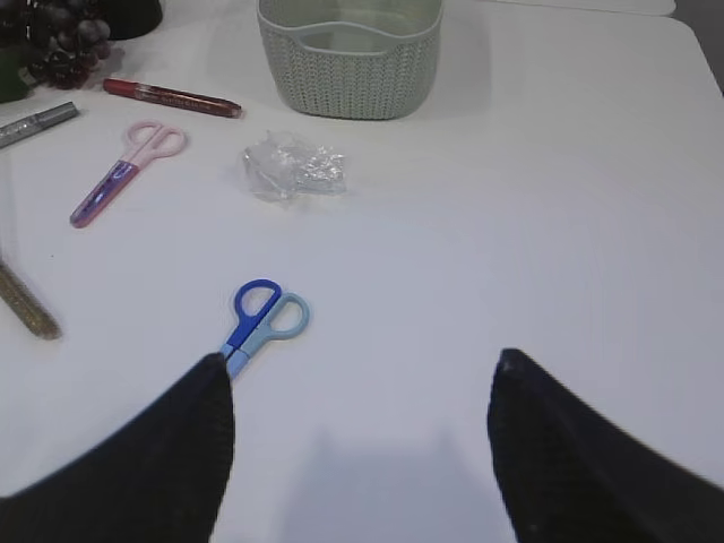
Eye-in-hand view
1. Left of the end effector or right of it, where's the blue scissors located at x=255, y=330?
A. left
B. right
A. left
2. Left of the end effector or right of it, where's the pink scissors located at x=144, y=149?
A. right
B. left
B. left
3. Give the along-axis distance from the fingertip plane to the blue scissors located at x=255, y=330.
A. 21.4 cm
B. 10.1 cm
A. 21.4 cm
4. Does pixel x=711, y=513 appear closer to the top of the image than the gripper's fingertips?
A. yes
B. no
B. no
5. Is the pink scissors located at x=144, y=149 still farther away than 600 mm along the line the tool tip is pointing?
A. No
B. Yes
A. No
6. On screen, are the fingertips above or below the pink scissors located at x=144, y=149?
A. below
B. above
A. below
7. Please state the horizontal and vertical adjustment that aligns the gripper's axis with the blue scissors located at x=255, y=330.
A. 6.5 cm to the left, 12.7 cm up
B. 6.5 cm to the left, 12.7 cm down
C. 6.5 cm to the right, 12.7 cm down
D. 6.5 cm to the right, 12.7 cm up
B. 6.5 cm to the left, 12.7 cm down
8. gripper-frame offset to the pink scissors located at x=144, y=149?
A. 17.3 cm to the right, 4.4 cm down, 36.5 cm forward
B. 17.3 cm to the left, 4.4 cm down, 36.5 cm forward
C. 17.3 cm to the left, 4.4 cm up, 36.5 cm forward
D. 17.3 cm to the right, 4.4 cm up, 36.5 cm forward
B. 17.3 cm to the left, 4.4 cm down, 36.5 cm forward
